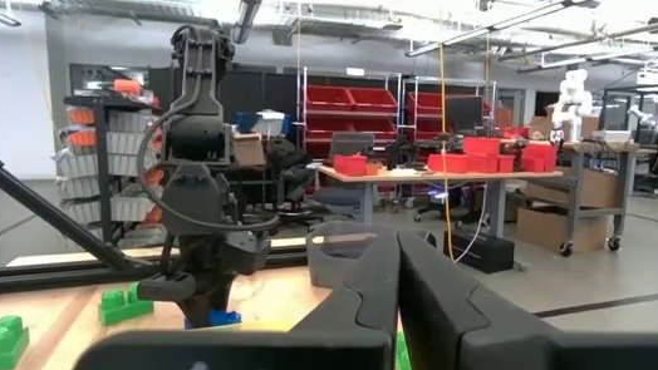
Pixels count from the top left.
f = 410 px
- the surface at x=68, y=171 observed depth: 7.9 feet.
- distance camera to the surface at x=631, y=277: 9.2 feet.
- nearer item, the surface at x=571, y=301 vs the surface at x=455, y=121: The surface at x=571, y=301.
- viewer distance to the surface at x=92, y=44: 15.8 feet.
- the surface at x=349, y=31-the surface at x=608, y=142 closer to camera: The surface at x=608, y=142.
- the surface at x=631, y=277 / the surface at x=455, y=121 distance: 6.3 feet.
